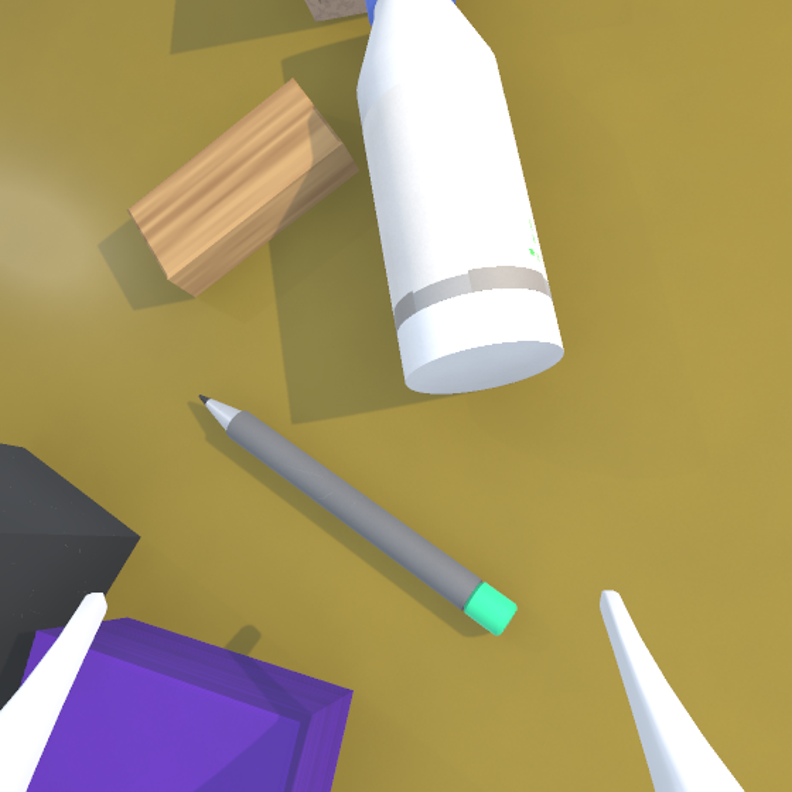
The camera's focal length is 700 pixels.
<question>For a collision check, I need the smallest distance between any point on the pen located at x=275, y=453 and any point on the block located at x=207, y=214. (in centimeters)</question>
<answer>About 3.9 centimeters.</answer>
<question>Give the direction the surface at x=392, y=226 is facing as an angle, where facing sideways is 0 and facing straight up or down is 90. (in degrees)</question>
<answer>About 44 degrees.</answer>
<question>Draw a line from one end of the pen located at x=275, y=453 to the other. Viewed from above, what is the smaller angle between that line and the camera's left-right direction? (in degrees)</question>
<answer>About 35 degrees.</answer>
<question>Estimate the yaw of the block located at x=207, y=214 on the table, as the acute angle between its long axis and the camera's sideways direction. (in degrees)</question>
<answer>About 34 degrees.</answer>
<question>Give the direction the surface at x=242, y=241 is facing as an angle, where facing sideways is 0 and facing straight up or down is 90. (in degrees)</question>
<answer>About 0 degrees.</answer>
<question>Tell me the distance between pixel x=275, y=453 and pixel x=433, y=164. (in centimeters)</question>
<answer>About 10.3 centimeters.</answer>
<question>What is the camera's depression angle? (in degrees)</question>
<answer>About 70 degrees.</answer>
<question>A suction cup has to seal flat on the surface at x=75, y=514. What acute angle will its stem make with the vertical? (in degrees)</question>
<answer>About 90 degrees.</answer>
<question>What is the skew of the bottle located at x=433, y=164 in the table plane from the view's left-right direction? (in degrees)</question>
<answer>About 81 degrees.</answer>
